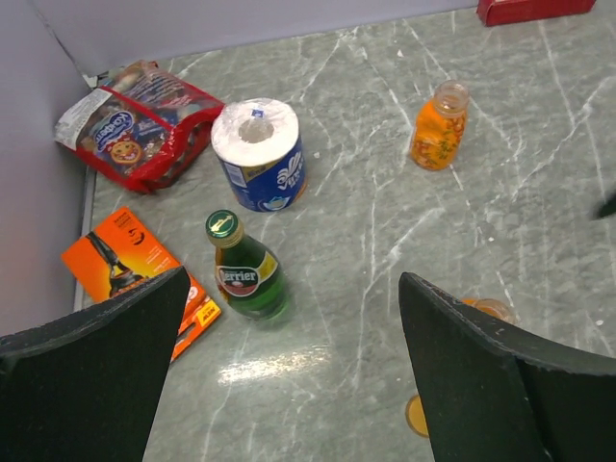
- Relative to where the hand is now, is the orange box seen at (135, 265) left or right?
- Left.
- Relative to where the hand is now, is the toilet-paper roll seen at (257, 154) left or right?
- Left.
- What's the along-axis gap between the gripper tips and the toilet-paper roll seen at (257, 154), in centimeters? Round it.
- Around 25 cm.
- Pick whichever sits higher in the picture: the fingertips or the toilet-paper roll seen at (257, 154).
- The toilet-paper roll seen at (257, 154).
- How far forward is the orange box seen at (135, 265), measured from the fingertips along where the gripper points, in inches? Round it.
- Around 7 in.
